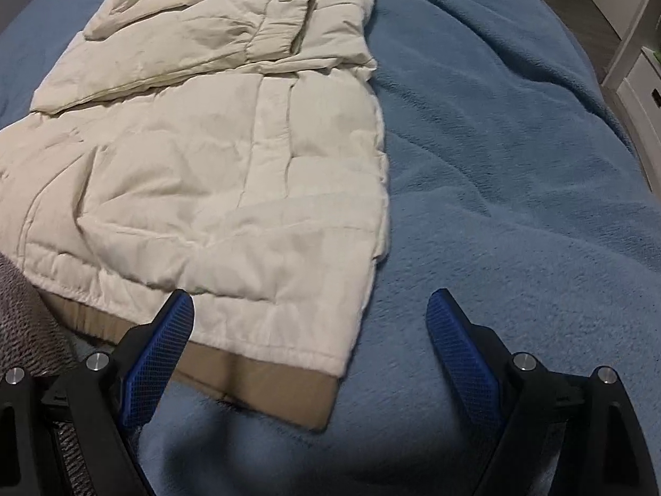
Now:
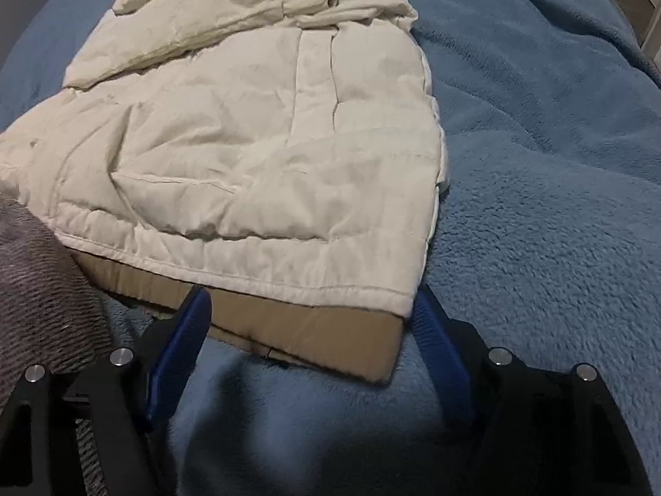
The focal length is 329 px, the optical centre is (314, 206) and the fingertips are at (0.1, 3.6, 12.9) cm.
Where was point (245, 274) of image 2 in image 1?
[201, 326]
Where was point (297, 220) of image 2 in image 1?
[247, 284]
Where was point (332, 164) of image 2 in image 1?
[280, 232]
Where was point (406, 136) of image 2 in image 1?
[349, 206]
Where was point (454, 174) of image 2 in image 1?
[394, 241]
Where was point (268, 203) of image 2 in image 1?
[221, 266]
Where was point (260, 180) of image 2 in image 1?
[215, 239]
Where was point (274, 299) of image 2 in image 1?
[227, 351]
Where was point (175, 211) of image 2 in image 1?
[137, 263]
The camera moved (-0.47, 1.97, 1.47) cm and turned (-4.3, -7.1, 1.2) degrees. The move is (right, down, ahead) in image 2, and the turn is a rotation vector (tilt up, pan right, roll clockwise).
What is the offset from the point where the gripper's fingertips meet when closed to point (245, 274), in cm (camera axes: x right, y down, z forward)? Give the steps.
Same point in image 1: (201, 326)
Lens distortion: too large to triangulate
Estimated depth: about 15.1 cm
Right of the camera: about -3.3 cm
Down from the camera: about 3.2 cm
Offset = (right, down, depth) - fingertips = (-3.3, 3.2, 15.1) - (0.1, 3.6, 12.9) = (-3.4, -0.4, 2.2) cm
Between the fingers? no
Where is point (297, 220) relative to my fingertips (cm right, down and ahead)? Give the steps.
Same point in image 1: (247, 284)
Lens distortion: too large to triangulate
Estimated depth: about 14.2 cm
Right of the camera = (x - centre x) * depth / focal length = (297 - 314) * 14.2 / 329 = -0.7 cm
Down from the camera = (y - centre y) * depth / focal length = (220 - 206) * 14.2 / 329 = 0.6 cm
Offset = (right, down, depth) - fingertips = (-0.7, 0.6, 14.2) - (0.1, 3.6, 12.9) = (-0.8, -3.0, 1.3) cm
Between the fingers? no
